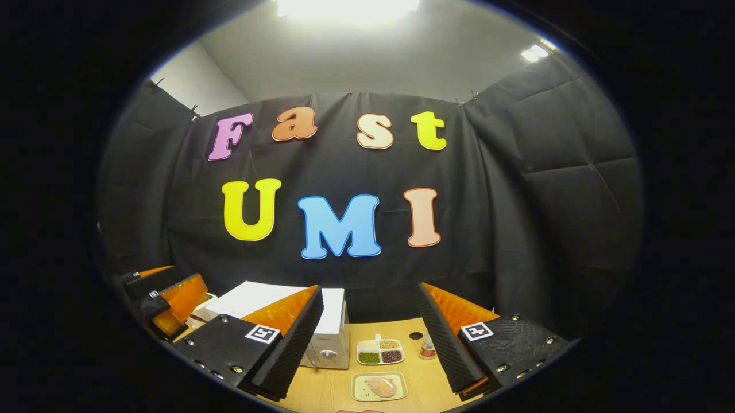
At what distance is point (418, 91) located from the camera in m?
1.610

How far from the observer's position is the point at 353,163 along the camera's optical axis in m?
0.781

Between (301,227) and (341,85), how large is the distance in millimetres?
1902

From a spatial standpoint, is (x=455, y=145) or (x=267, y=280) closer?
(x=267, y=280)

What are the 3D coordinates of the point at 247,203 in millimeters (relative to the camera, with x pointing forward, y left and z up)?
(702, 551, 33)

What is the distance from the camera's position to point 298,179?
29.36 inches

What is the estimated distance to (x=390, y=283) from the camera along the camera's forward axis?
762 millimetres

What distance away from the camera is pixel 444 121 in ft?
2.802

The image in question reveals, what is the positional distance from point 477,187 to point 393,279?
62.6 centimetres

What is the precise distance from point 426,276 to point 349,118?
3.090 ft

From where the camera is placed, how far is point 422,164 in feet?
2.688

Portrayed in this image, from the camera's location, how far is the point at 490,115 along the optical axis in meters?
0.629

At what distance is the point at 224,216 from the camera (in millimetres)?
672

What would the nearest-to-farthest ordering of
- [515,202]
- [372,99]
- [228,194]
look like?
[515,202]
[228,194]
[372,99]

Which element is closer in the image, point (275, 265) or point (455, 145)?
point (275, 265)

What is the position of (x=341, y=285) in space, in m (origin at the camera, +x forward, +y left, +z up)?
(0.739, 0.118, -0.376)

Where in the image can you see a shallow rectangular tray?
(360, 394)

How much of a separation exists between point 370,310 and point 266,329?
0.821m
